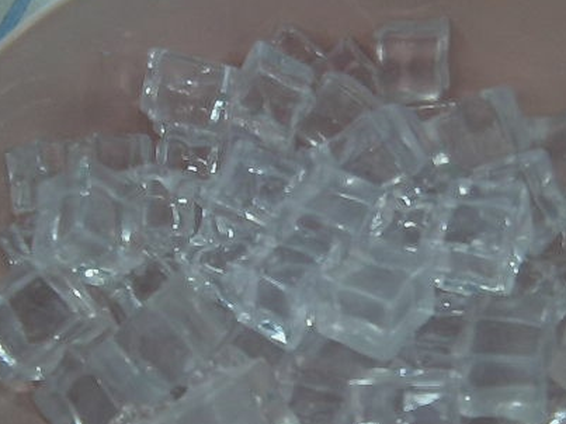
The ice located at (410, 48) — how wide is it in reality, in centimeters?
about 2.3 cm
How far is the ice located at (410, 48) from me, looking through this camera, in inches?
about 8.7 in
